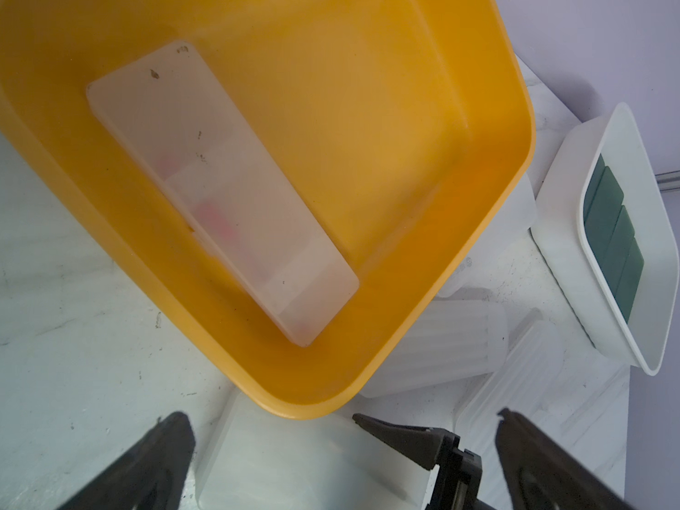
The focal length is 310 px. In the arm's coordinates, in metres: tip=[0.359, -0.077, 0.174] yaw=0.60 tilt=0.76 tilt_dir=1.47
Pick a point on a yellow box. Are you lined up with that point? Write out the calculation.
Yellow box: pixel (371, 78)
Going straight down, the gripper lands at: (260, 362)
Offset right in the image ≈ 0.112 m
Offset up in the image ≈ 0.226 m
Image right, in the arm's axes = (cos(yaw), sin(yaw)) = (cos(0.60), sin(0.60)) = (0.825, 0.565)
Image up, in the arm's axes = (-sin(yaw), cos(yaw)) = (-0.565, 0.825)
Move = offset right × image right + offset up × image up = 0.112 × (0.825, 0.565) + 0.226 × (-0.565, 0.825) = (-0.035, 0.250) m
Target = tip + move = (0.359, -0.077) + (-0.035, 0.250) = (0.324, 0.173) m
Distance to move = √((-0.035)² + 0.250²) = 0.252 m
Lined up (within 0.02 m)? 0.252 ≥ 0.02, so no
